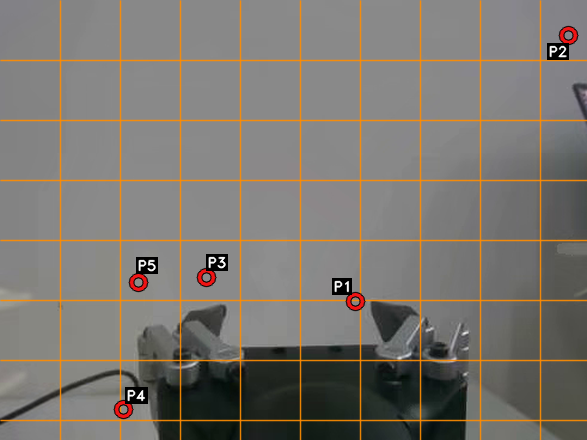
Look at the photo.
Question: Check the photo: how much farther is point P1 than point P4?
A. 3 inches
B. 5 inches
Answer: B

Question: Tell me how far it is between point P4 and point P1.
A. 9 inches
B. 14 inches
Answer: B

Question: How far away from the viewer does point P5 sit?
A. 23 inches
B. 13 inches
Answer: A

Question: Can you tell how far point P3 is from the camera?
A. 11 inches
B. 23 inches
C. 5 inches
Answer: B

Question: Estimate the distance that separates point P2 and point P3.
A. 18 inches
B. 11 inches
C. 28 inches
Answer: C

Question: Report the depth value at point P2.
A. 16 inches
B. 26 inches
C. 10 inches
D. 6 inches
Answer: B

